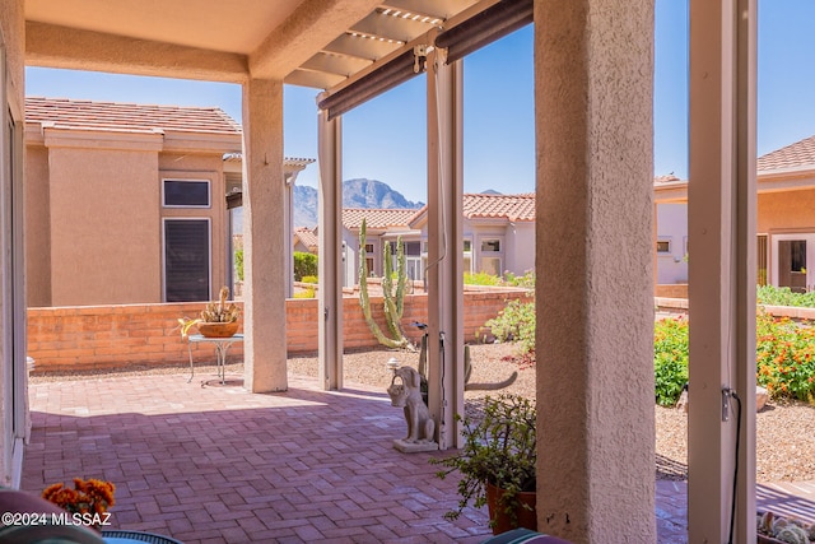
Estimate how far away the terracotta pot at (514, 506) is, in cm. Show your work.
Opposite edges: (486, 505), (536, 505)
Actual size ≈ 22.6 cm
Size in pixels = 536 - 486 = 50 px
Focal length ≈ 740 px
Depth = focal length * actual size / size in pixels = 740 * 22.6 / 50 = 334.5 cm
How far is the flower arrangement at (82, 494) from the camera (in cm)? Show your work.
Opposite edges: (41, 492), (115, 499)
Actual size ≈ 23.5 cm
Size in pixels = sqrt((115 - 41)^2 + (499 - 492)^2) = 74 px
Depth = focal length * actual size / size in pixels = 740 * 23.5 / 74 = 235.0 cm
